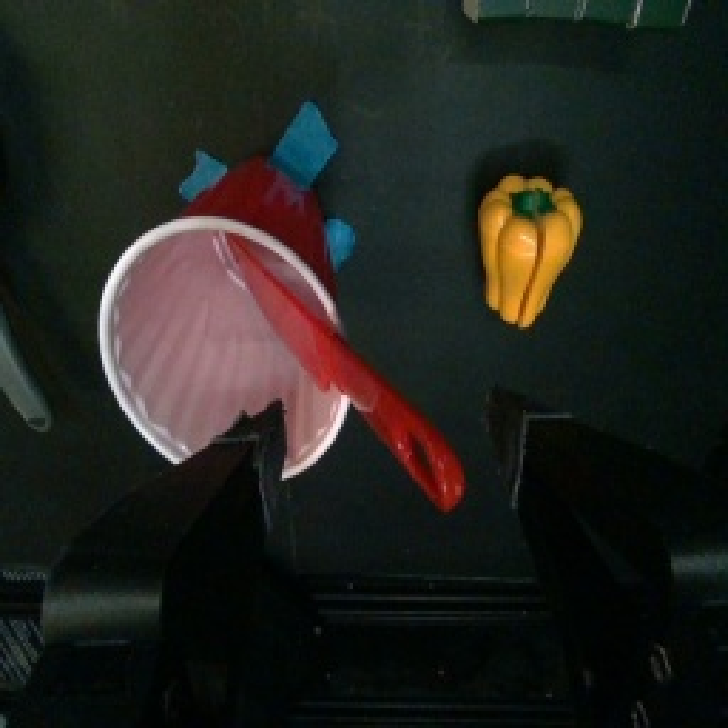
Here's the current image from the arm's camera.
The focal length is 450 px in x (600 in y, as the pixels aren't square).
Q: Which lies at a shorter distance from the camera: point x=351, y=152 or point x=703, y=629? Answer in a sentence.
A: From the camera's viewpoint, the closer of point x=351, y=152 and point x=703, y=629 is point x=703, y=629.
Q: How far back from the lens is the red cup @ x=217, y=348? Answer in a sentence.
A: The red cup @ x=217, y=348 appears at a camera distance of 23.8 cm.
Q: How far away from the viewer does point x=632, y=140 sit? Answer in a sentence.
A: In camera coordinates, point x=632, y=140 has a depth of 25.1 cm.
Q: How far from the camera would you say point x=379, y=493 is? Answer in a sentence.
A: In camera coordinates, point x=379, y=493 has a depth of 37.3 cm.
